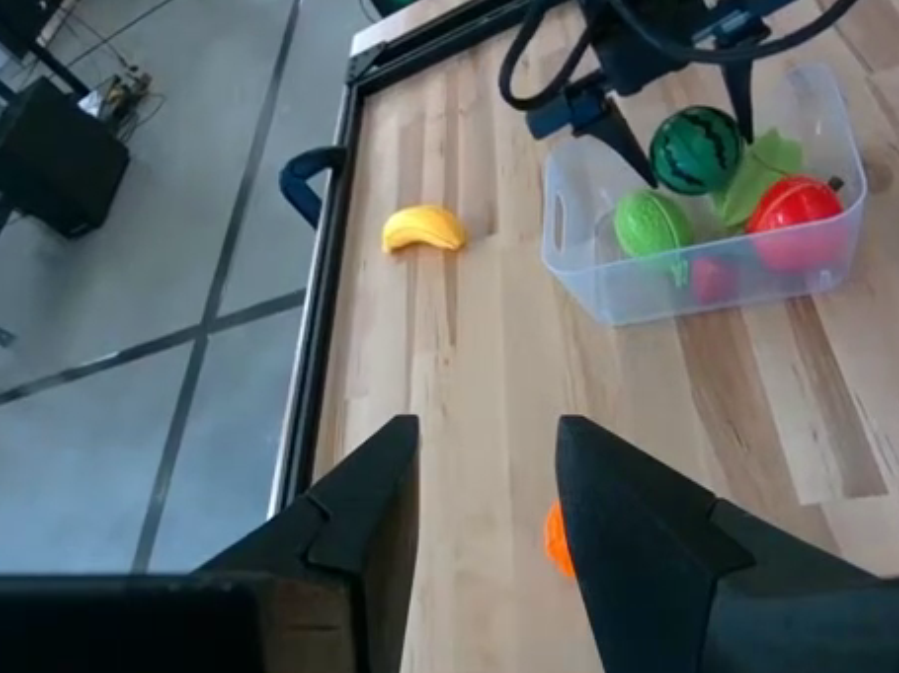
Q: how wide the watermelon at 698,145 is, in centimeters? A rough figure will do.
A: Approximately 6 cm.
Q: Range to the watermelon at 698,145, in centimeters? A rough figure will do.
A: Approximately 43 cm.
